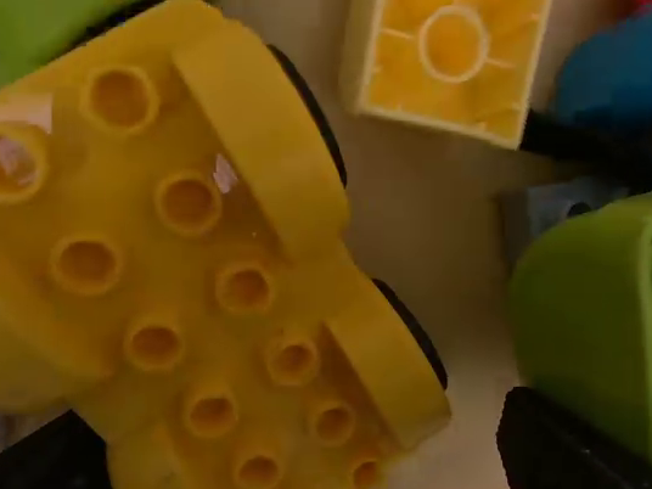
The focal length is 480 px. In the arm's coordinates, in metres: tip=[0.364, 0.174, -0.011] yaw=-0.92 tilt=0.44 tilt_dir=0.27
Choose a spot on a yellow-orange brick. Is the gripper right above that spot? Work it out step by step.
Yellow-orange brick: at (453, 40)
Spot straight below the gripper: (313, 417)
Offset right in the image ≈ 0.026 m
Offset up in the image ≈ 0.073 m
Image right, in the arm's axes = (cos(yaw), sin(yaw)) = (cos(-0.92), sin(-0.92)) = (0.606, -0.796)
Image up, in the arm's axes = (-sin(yaw), cos(yaw)) = (0.796, 0.606)
Move = offset right · image right + offset up · image up = 0.026 · (0.606, -0.796) + 0.073 · (0.796, 0.606) = (0.074, 0.024) m
Goal = tip + move = (0.364, 0.174) + (0.074, 0.024) = (0.438, 0.198) m
Distance to move = √(0.074² + 0.024²) = 0.078 m
Lined up (within 0.02 m)? 0.078 ≥ 0.02, so no
